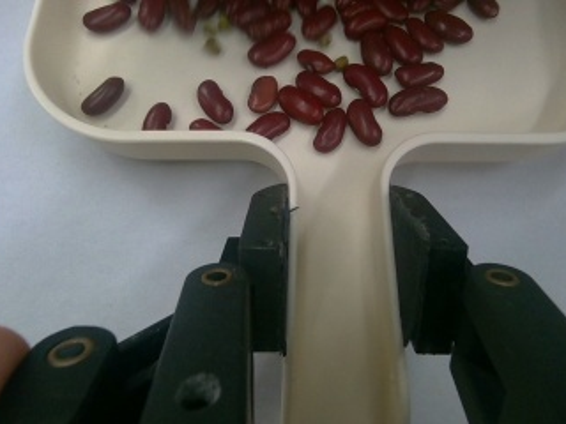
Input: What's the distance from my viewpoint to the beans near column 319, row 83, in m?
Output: I'd say 0.111 m.
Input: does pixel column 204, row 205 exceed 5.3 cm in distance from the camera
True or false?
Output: true
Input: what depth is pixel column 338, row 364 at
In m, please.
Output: The depth is 0.088 m.
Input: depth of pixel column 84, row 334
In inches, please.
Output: I'd estimate 2.4 in.
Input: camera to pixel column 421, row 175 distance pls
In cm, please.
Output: It's 11.1 cm away.
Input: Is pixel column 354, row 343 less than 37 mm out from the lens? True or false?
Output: false
